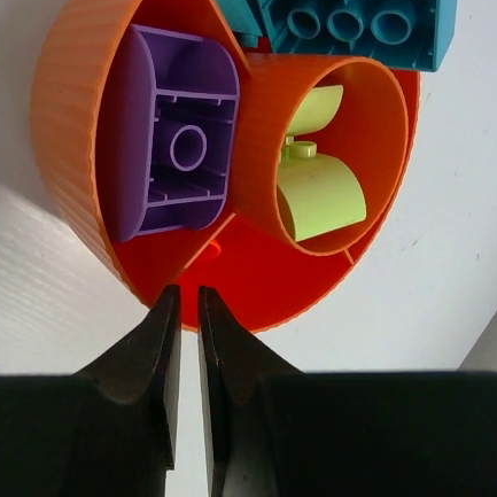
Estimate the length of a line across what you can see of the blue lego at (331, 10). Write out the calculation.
True size ≈ 6.4 cm
Edge pixels: (261, 10), (455, 10)
Size in the image = 455 - 261 = 194 px
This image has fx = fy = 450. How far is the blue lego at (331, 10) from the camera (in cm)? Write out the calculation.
Depth = focal length × true size / size in the image = 450 × 6.4 / 194 = 14.8 cm
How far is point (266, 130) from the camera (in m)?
0.13
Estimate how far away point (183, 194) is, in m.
0.14
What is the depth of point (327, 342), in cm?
38.7
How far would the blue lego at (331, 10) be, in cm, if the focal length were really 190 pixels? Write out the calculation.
Depth = focal length × true size / size in the image = 190 × 6.4 / 194 = 6.3 cm
